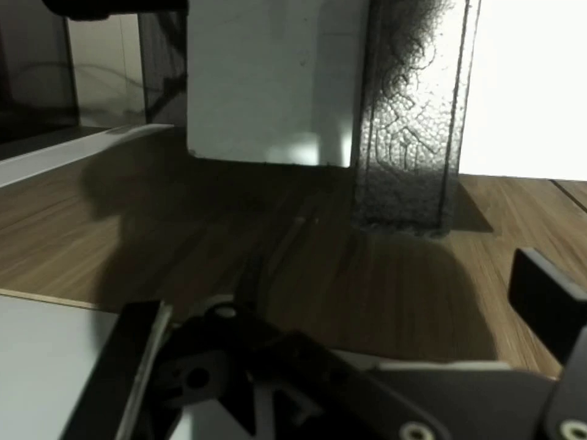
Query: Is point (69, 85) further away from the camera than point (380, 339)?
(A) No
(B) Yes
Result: (B) Yes
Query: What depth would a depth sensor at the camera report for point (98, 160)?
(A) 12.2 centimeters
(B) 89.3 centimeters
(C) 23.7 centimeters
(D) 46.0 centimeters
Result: (B) 89.3 centimeters
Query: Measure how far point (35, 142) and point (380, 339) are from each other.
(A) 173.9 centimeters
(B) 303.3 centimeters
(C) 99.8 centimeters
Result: (C) 99.8 centimeters
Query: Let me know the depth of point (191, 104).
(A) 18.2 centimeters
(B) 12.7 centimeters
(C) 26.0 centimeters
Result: (C) 26.0 centimeters
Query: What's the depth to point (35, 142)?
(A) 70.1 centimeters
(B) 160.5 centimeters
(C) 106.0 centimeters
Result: (C) 106.0 centimeters
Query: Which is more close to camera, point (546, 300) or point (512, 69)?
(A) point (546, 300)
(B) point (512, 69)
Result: (A) point (546, 300)
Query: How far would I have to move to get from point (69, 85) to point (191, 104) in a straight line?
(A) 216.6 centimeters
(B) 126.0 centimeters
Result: (B) 126.0 centimeters
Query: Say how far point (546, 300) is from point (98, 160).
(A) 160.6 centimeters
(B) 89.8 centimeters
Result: (B) 89.8 centimeters
